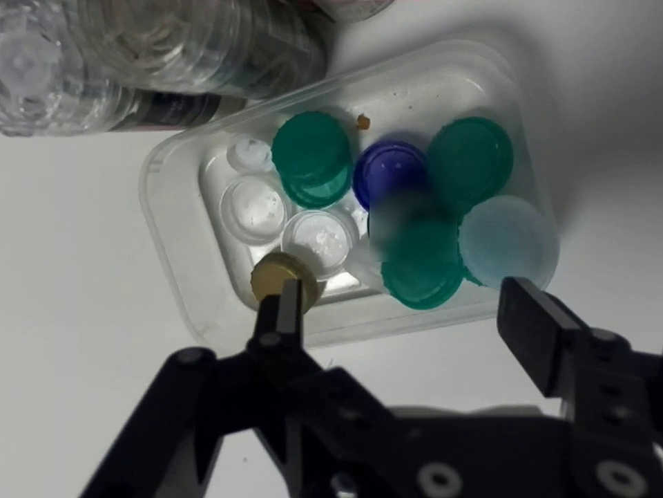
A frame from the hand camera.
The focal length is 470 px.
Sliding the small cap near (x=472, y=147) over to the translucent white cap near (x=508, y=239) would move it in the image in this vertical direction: down.
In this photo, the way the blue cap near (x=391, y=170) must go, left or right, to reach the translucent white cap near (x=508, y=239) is right.
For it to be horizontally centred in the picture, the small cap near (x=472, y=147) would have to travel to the left.
